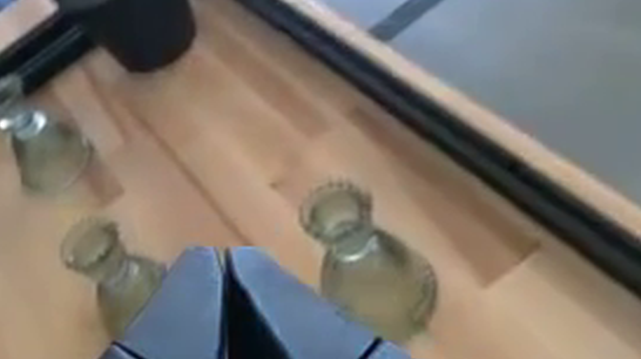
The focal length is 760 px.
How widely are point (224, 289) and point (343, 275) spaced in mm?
362

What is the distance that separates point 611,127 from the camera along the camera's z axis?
1572 mm

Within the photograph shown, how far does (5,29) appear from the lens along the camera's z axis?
81.2cm

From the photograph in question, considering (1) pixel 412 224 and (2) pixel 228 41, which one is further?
(2) pixel 228 41

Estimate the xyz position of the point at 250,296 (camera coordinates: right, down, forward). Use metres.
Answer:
(-0.008, 0.014, 0.089)

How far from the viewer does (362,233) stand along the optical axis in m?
0.415

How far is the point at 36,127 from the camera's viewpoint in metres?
0.592

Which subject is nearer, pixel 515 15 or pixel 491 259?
pixel 491 259

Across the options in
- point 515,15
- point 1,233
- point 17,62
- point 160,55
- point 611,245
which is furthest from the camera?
point 515,15

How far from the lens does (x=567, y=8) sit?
181.4cm

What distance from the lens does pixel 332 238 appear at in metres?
0.410

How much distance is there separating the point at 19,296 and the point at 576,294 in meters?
0.380

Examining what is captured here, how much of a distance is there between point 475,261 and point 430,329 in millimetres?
50

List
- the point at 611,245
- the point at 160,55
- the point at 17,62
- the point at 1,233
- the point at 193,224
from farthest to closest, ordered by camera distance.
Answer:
1. the point at 17,62
2. the point at 160,55
3. the point at 1,233
4. the point at 193,224
5. the point at 611,245

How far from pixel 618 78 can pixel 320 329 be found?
1681mm

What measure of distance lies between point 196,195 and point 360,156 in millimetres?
125

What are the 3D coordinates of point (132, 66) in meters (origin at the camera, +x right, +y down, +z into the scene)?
(-0.171, -0.103, 0.679)

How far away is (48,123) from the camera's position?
0.602 m

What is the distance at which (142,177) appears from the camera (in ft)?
1.984

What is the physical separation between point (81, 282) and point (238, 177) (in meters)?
0.142

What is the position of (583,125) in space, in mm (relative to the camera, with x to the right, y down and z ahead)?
(490, -106, 1593)

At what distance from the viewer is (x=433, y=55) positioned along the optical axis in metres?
1.846
